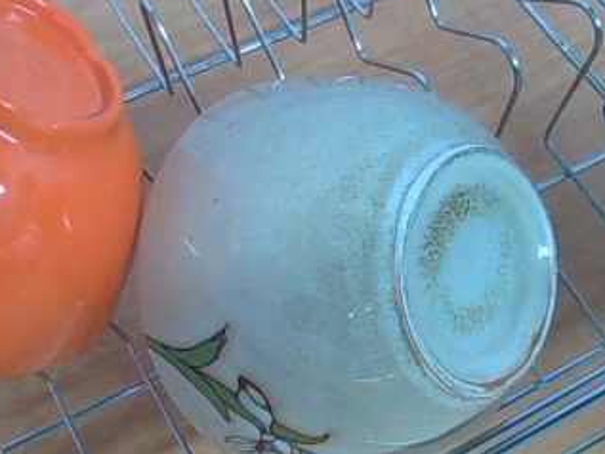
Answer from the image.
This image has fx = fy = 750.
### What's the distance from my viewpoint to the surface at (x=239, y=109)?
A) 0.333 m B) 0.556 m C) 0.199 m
C

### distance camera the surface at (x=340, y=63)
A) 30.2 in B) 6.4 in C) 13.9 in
C

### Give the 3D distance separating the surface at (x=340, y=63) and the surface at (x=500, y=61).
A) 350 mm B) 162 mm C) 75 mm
C

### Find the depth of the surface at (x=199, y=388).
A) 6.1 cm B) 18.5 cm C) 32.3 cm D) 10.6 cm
B

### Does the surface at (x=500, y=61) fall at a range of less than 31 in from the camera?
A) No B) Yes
B

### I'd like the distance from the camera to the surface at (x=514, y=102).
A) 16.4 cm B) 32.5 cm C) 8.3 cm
B

